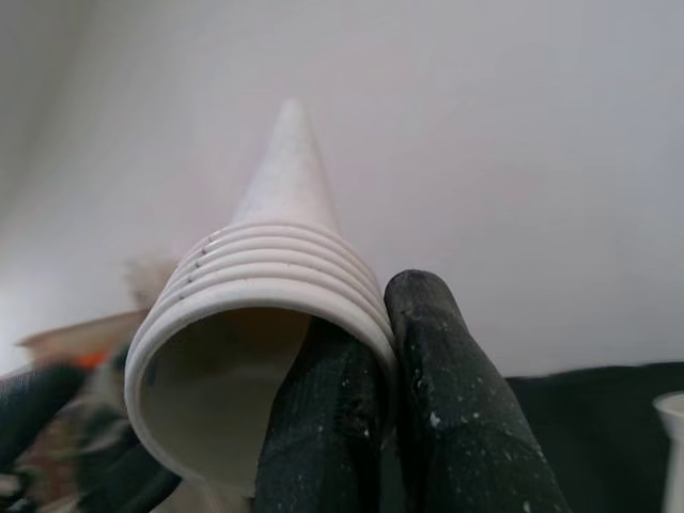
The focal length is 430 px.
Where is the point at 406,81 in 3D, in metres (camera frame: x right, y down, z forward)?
(0.126, -0.327, 0.831)

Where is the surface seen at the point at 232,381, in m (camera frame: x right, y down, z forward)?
(-0.024, 0.028, 0.094)

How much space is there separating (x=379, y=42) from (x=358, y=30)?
0.047 meters

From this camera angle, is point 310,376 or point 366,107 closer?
point 310,376

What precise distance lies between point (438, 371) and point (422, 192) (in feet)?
2.685

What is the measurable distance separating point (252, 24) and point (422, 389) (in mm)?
947

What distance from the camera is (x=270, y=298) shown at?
63 mm

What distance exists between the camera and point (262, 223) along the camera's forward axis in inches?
3.23

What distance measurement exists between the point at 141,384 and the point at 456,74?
857mm

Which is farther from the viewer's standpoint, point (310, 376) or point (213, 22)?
point (213, 22)

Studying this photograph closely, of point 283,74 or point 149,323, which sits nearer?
point 149,323

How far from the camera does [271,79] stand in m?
0.882

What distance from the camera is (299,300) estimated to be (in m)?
0.064

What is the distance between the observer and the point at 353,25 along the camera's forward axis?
0.828 meters

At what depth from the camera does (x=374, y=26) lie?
2.700ft

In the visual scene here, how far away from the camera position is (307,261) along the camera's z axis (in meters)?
0.073

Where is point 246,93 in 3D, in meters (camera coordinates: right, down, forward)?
(-0.197, -0.328, 0.897)

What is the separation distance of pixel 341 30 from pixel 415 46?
14.6cm

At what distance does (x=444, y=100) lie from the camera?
82.1cm

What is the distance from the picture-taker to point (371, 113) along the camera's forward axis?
859 millimetres

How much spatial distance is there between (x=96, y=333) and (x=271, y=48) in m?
0.667
